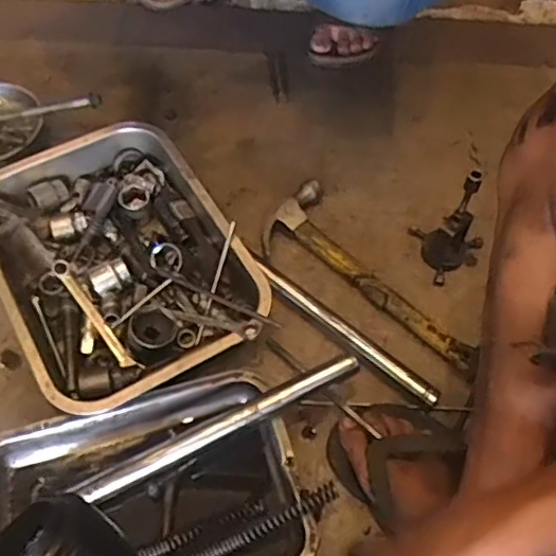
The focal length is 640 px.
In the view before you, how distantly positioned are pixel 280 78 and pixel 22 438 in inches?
26.41

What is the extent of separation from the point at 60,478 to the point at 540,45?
1.040 m

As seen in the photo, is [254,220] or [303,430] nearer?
[303,430]

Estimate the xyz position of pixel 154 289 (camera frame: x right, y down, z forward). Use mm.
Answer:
(-149, 14, 775)

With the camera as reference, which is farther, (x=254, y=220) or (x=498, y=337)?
(x=254, y=220)

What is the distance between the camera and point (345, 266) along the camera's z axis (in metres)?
0.813

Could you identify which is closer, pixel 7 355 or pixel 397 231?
pixel 7 355

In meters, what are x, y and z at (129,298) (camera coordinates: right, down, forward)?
(-0.183, 0.025, 0.795)

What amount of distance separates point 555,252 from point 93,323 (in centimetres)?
51.2

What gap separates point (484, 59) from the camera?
3.600 feet

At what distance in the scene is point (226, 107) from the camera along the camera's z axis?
0.999 m

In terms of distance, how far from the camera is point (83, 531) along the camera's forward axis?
224 millimetres

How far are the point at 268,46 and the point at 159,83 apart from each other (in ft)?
0.630

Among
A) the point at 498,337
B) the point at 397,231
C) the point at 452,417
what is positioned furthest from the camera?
the point at 397,231

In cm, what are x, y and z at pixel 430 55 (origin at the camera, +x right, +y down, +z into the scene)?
(25.5, -37.2, 108.2)

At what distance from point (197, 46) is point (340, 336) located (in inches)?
24.13

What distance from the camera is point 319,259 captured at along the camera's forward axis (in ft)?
2.733

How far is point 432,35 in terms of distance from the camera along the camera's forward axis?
1.085 meters

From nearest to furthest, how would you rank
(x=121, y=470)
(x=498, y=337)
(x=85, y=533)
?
1. (x=85, y=533)
2. (x=498, y=337)
3. (x=121, y=470)

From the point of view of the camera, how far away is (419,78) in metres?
1.088

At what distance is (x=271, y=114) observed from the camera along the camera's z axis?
0.987m

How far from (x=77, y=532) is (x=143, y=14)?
1.076 metres

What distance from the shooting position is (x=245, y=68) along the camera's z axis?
1.055m
